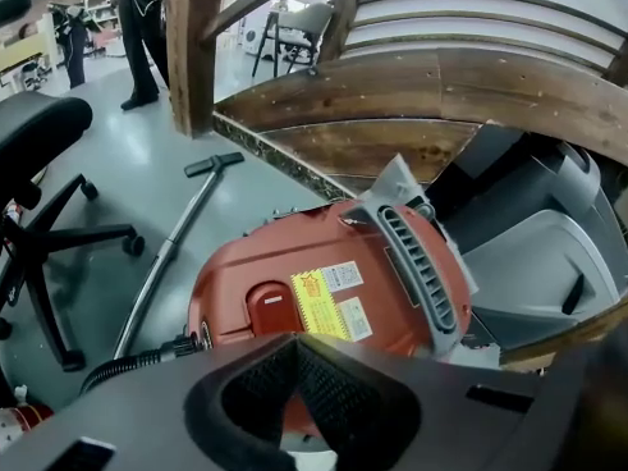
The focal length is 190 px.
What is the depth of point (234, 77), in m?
1.565
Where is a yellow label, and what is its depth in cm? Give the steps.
Pixel: (319, 311)
Opposite edges: (302, 315), (334, 302)
Apparent size = √((334 - 302)² + (315 - 302)²) = 35 px
Real size ≈ 2.7 cm
Depth = focal length × real size / apparent size = 190 × 2.7 / 35 = 14.7 cm
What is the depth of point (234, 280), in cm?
14.2
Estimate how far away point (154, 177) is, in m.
0.698
